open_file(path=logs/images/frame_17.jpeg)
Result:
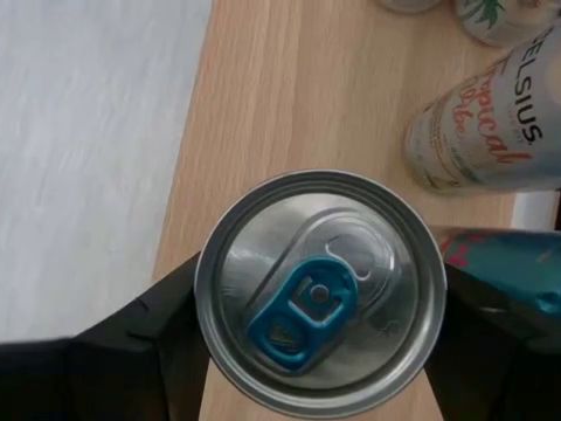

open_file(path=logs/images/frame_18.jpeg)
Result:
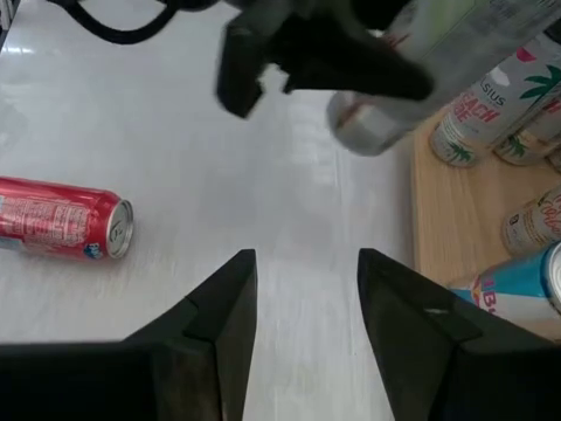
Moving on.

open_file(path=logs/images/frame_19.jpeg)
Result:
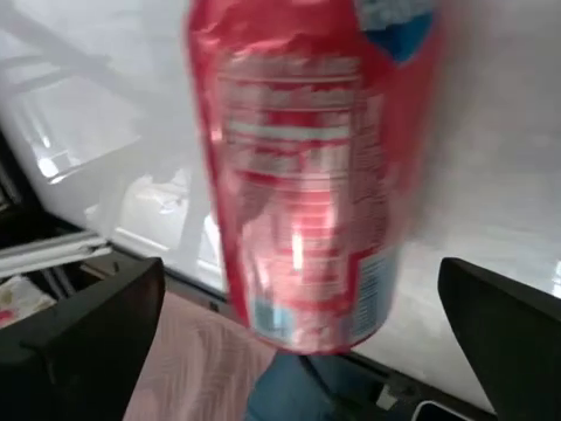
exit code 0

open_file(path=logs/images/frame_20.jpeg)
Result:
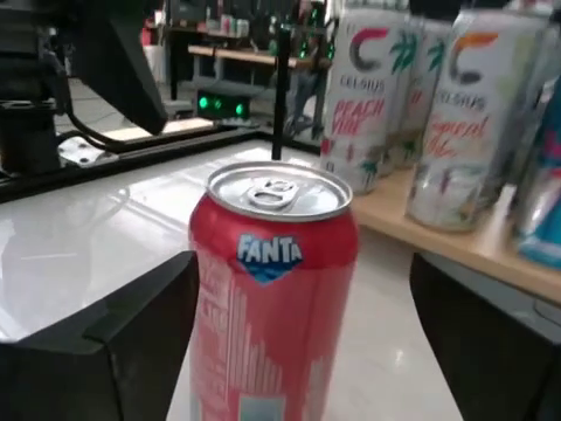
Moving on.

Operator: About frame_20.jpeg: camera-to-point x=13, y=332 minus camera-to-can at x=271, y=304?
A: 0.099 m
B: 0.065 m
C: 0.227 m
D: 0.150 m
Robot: A
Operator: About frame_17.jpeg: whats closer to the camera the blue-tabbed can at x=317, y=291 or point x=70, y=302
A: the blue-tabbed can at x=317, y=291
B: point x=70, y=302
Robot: A
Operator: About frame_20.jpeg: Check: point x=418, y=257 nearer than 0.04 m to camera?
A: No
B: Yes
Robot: A
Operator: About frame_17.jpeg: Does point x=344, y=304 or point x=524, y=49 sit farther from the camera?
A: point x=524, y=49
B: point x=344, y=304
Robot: A
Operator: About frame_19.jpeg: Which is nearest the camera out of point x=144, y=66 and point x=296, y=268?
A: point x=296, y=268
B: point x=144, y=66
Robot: A
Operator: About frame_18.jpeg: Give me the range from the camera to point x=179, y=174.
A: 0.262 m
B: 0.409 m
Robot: B
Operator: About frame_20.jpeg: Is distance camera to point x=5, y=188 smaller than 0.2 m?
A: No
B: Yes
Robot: A
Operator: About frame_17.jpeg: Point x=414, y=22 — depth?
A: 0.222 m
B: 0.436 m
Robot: A
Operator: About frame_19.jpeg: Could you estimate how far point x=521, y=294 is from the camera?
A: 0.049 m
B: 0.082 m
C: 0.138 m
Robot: B
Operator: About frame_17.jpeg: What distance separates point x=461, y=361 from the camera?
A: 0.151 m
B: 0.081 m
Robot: B
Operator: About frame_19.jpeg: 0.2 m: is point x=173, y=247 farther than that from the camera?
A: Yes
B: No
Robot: A
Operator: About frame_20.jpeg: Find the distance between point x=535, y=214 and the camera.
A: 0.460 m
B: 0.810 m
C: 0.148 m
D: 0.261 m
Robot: D
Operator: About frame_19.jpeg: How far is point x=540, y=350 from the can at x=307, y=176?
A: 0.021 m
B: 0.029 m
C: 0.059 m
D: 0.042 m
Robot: C
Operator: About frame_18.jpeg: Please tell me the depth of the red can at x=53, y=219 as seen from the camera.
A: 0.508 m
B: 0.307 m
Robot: B
